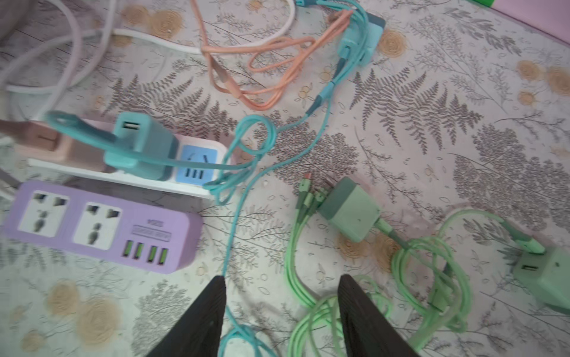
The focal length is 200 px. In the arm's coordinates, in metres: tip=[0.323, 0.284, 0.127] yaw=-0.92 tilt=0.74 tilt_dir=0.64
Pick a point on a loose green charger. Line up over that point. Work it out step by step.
Loose green charger: pixel (348, 210)
Where the gripper would land: (278, 259)
Gap right in the image: about 0.065 m
Gap up in the image: about 0.042 m
Image right, in the arm's axes = (cos(yaw), sin(yaw)) = (cos(-0.92), sin(-0.92)) = (0.606, -0.796)
Image up, in the arm's axes = (-sin(yaw), cos(yaw)) = (0.796, 0.606)
Move = gap right * image right + gap up * image up = 0.065 * (0.606, -0.796) + 0.042 * (0.796, 0.606) = (0.073, -0.026) m
Target = tip + move = (0.323, 0.284) + (0.073, -0.026) = (0.396, 0.258) m
Distance to move = sqrt(0.073^2 + (-0.026)^2) = 0.077 m
Lined up before the move (within 0.02 m)? 0.077 >= 0.02, so no
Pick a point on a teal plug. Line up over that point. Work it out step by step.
Teal plug: pixel (145, 148)
Where the gripper would land: (278, 259)
Gap right in the image: about -0.099 m
Gap up in the image: about 0.081 m
Image right, in the arm's axes = (cos(yaw), sin(yaw)) = (cos(-0.92), sin(-0.92)) = (0.606, -0.796)
Image up, in the arm's axes = (-sin(yaw), cos(yaw)) = (0.796, 0.606)
Move = gap right * image right + gap up * image up = -0.099 * (0.606, -0.796) + 0.081 * (0.796, 0.606) = (0.004, 0.128) m
Target = tip + move = (0.323, 0.284) + (0.004, 0.128) = (0.327, 0.412) m
Distance to move = sqrt(0.004^2 + 0.128^2) = 0.128 m
Lined up before the move (within 0.02 m)? 0.128 >= 0.02, so no
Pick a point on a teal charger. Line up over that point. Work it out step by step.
Teal charger: pixel (367, 33)
Where the gripper would land: (278, 259)
Gap right in the image: about 0.099 m
Gap up in the image: about 0.225 m
Image right, in the arm's axes = (cos(yaw), sin(yaw)) = (cos(-0.92), sin(-0.92)) = (0.606, -0.796)
Image up, in the arm's axes = (-sin(yaw), cos(yaw)) = (0.796, 0.606)
Move = gap right * image right + gap up * image up = 0.099 * (0.606, -0.796) + 0.225 * (0.796, 0.606) = (0.239, 0.058) m
Target = tip + move = (0.323, 0.284) + (0.239, 0.058) = (0.562, 0.342) m
Distance to move = sqrt(0.239^2 + 0.058^2) = 0.246 m
Lined up before the move (within 0.02 m)? 0.246 >= 0.02, so no
